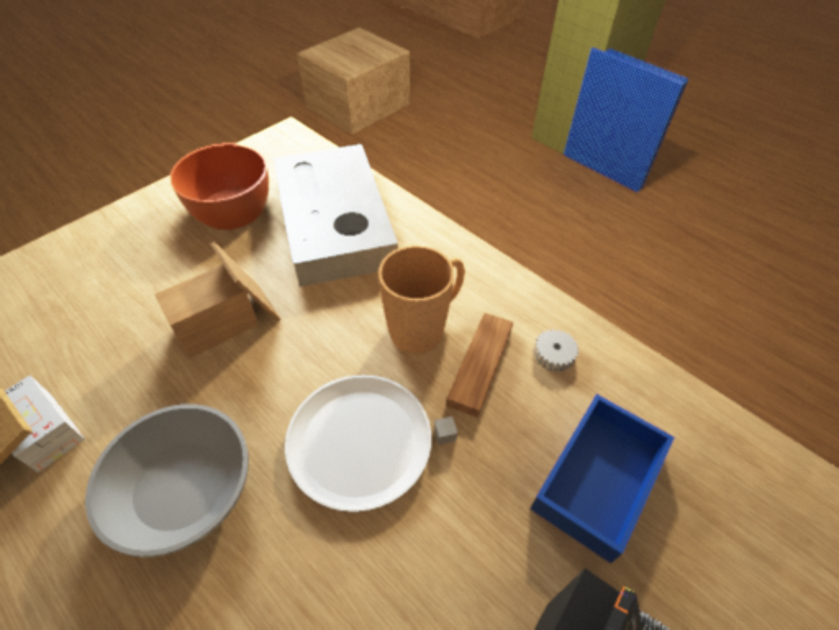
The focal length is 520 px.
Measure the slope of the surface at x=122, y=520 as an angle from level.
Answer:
37°
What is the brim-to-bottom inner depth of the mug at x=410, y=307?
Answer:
100 mm
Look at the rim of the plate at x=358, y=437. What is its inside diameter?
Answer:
141 mm
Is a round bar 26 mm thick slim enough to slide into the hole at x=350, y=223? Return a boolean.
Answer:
True
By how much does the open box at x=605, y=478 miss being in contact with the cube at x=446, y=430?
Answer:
94 mm
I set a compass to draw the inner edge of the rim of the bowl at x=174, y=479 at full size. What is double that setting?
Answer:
133 mm
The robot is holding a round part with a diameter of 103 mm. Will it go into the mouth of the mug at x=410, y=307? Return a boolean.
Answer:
False
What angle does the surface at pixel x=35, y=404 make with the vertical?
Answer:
89°
